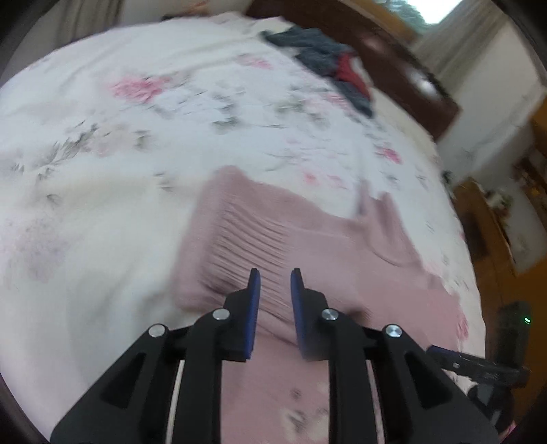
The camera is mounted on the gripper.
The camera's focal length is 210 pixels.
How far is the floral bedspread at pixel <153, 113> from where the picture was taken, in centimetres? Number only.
21.8
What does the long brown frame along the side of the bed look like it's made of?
Dark, polished wood.
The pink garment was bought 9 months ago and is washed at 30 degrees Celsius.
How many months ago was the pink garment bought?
It was bought 9 months ago.
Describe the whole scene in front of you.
I'm over a bed with a white floral cover, and a dusty-pink piece of clothing is spread out on it. Further back there is a small heap of dark blue and red fabric. A brown bed edge and patterned fabric are on the right, and my black gripper fingers reach in from the bottom.
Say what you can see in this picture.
A pink garment lies on a white bedspread with a pink and purple flower pattern, with my black gripper fingers in front of it.
